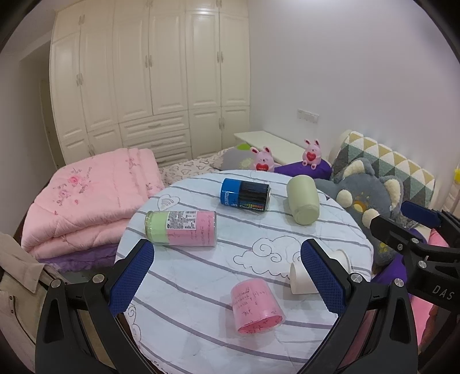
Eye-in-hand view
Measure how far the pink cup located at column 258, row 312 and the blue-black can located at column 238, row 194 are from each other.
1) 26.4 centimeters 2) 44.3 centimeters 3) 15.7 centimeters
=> 1
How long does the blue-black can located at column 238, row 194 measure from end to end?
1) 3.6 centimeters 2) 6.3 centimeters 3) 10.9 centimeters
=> 3
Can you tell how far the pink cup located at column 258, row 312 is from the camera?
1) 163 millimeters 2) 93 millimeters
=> 1
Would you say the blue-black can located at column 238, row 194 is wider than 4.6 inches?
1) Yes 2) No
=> 2
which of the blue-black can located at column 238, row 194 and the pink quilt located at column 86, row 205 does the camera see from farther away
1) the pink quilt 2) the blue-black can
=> 1
